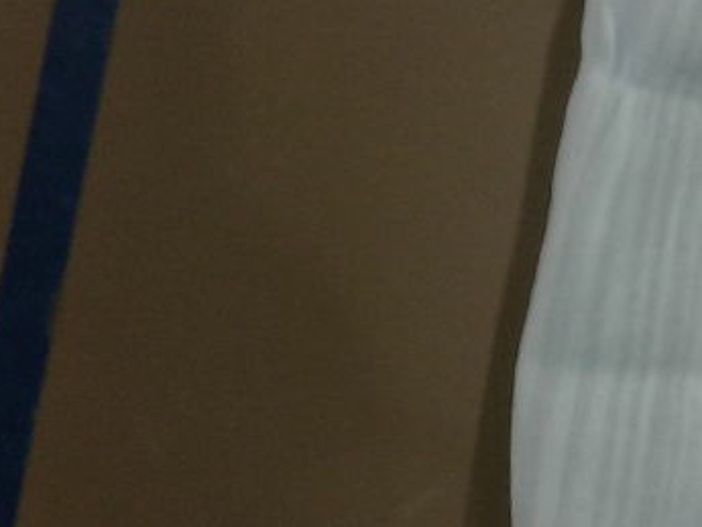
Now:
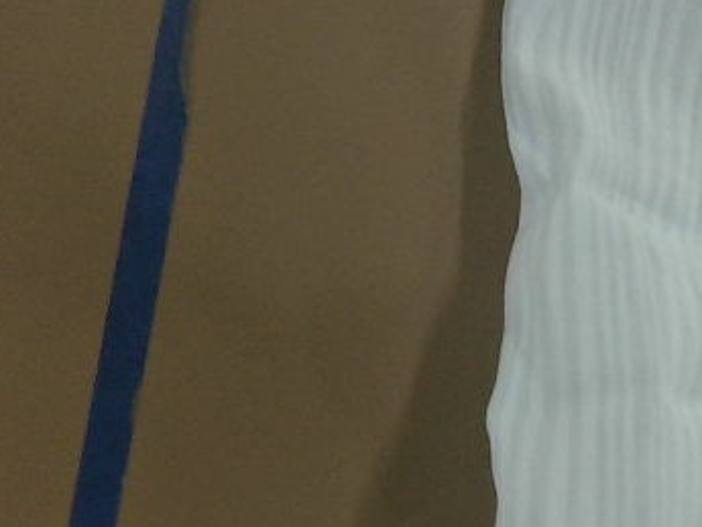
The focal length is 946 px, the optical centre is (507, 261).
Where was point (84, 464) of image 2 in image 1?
out of view
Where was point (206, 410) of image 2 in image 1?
[153, 320]
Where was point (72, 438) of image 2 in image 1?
out of view
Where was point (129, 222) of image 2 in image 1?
[52, 51]
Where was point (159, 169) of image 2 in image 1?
out of view
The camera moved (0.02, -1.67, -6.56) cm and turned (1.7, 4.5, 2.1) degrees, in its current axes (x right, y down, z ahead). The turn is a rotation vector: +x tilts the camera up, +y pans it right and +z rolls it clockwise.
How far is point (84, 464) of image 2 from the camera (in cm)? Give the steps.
Same point in image 1: out of view, so can't triangulate
Depth by eye ≈ 20.4 cm
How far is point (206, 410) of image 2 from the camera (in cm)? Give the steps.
Same point in image 1: (153, 320)
Lens distortion: small
With the camera's turn undone = (153, 320) rotated by (-1.7, -4.5, -2.1) degrees = (68, 366)
Disparity in x = 68 − 206 = -138 px
Pixels from centre = 68 − 507 = -439 px
Depth = (focal length × move right − pixels from centre × move ahead) / disparity = (946 × 0.02 − (-439) × (-6.56)) / (-138) = (18.92 − 2879.84) / (-138) = -2860.92 / (-138) = 20.7 cm
